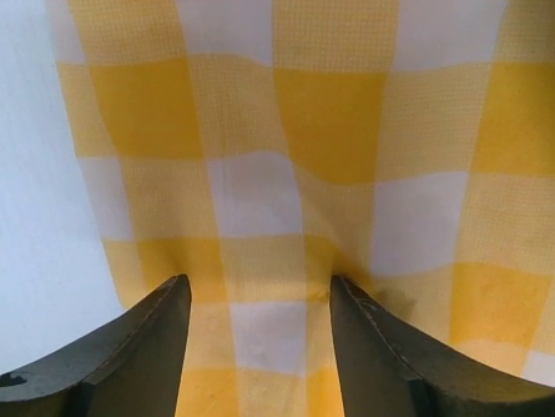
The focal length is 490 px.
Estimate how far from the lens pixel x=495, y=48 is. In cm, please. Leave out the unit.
11.0
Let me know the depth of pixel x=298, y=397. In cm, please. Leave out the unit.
16.7
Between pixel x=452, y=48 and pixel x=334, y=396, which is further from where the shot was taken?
pixel x=334, y=396
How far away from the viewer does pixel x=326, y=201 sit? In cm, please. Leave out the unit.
13.3
